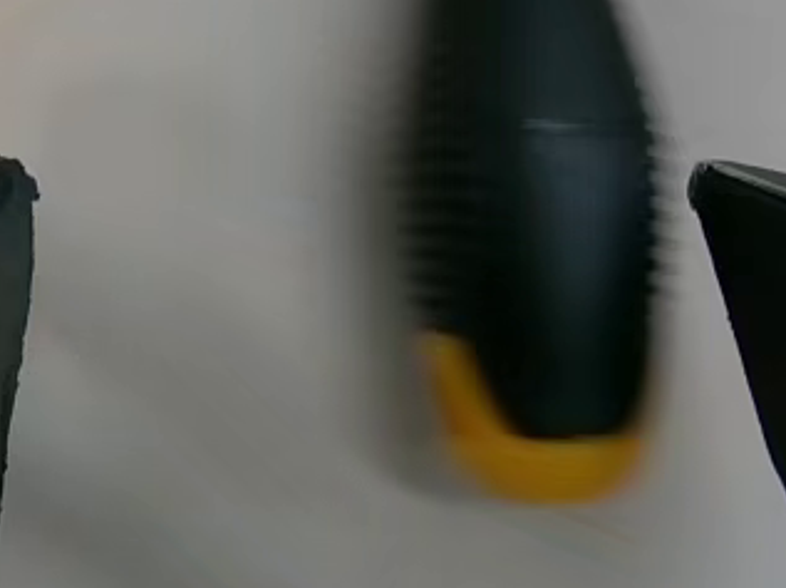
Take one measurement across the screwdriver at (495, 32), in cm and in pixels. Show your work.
True size ≈ 2.1 cm
Opposite edges: (425, 32), (623, 32)
Size in the image = 623 − 425 = 198 px
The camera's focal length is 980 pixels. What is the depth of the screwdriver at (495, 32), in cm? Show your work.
Depth = focal length × true size ÷ size in the image = 980 × 2.1 ÷ 198 = 10.4 cm
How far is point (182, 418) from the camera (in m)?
0.11
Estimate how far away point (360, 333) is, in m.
0.11
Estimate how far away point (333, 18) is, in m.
0.12
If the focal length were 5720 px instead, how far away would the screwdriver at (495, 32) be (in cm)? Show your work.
Depth = focal length × true size ÷ size in the image = 5720 × 2.1 ÷ 198 = 60.7 cm
